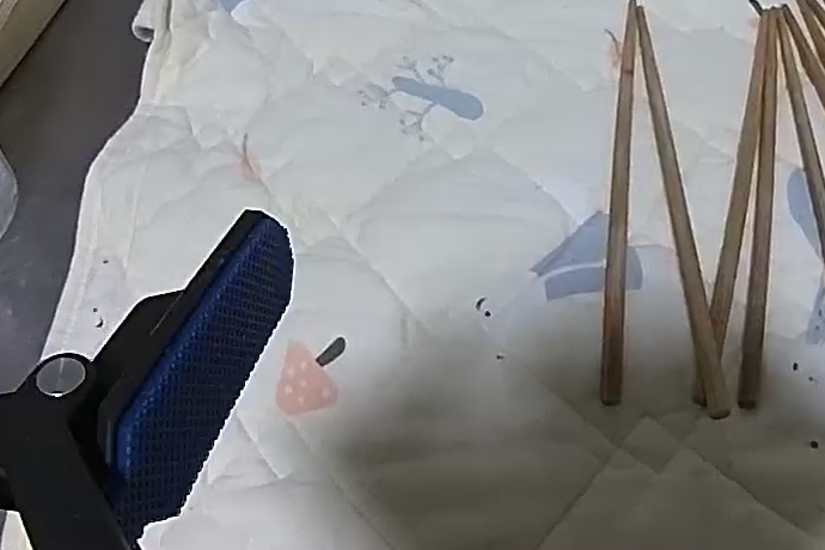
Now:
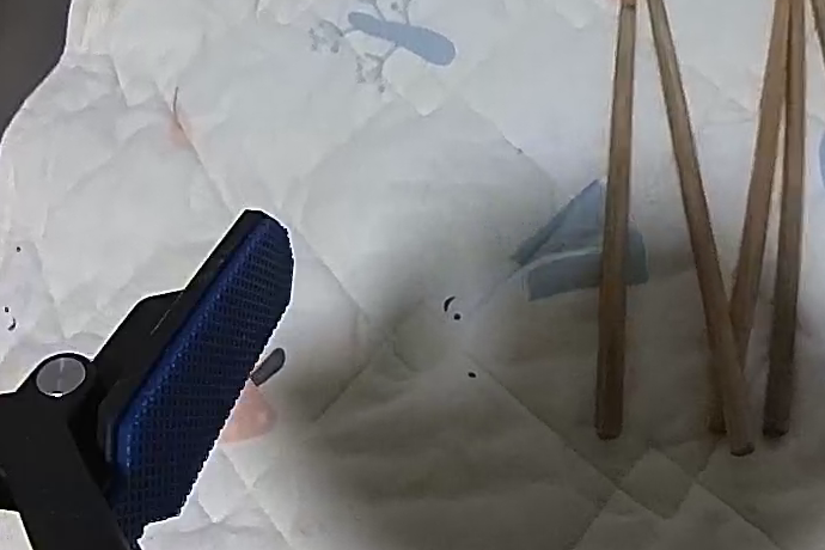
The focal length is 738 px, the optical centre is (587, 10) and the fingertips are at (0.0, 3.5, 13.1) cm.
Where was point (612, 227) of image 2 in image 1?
[613, 245]
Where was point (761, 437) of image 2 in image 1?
[736, 407]
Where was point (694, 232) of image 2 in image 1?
[680, 250]
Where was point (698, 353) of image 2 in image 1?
[684, 343]
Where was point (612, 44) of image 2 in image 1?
[614, 103]
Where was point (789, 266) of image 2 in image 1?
[760, 276]
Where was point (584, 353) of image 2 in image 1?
[591, 342]
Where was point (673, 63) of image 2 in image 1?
[664, 118]
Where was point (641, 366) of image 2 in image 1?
[637, 352]
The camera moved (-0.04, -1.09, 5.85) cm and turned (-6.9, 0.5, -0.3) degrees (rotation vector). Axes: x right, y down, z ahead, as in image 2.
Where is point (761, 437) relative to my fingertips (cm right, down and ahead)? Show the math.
Match in image 1: (736, 407)
Lens distortion: large, but it has little effect on this depth
With the camera's turn undone = (736, 407) rotated by (6.9, -0.5, 0.3) degrees = (720, 299)
Parallax in y = 299 − 437 = -138 px
Pixels from centre = 299 − 10 = 289 px
Depth = (focal length × move down − pixels from centre × move ahead) ÷ parallax = (738 × (-1.09) − 289 × 5.85) ÷ (-138) = (-804.42 − 1690.65) ÷ (-138) = -2495.07 ÷ (-138) = 18.1 cm
Right of the camera ≈ 4.9 cm
Down from the camera ≈ 12.2 cm
From the fingertips = (right, down, depth) − fingertips = (4.9, 12.2, 18.1) − (0.0, 3.5, 13.1) = (4.9, 8.7, 5.0) cm
Between the fingers? no
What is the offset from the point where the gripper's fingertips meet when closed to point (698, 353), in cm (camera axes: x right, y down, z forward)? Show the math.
Match in image 1: (684, 343)
Lens distortion: large, but it has little effect on this depth
With the camera's turn undone = (684, 343) rotated by (6.9, -0.5, 0.3) degrees = (672, 241)
Parallax in y = 241 − 353 = -112 px
Pixels from centre = 241 − 10 = 231 px
Depth = (focal length × move down − pixels from centre × move ahead) ÷ parallax = (738 × (-1.09) − 231 × 5.85) ÷ (-112) = (-804.42 − 1351.35) ÷ (-112) = -2155.77 ÷ (-112) = 19.2 cm
Right of the camera ≈ 3.2 cm
Down from the camera ≈ 9.7 cm
From the fingertips = (right, down, depth) − fingertips = (3.2, 9.7, 19.2) − (0.0, 3.5, 13.1) = (3.2, 6.2, 6.1) cm
Between the fingers? no
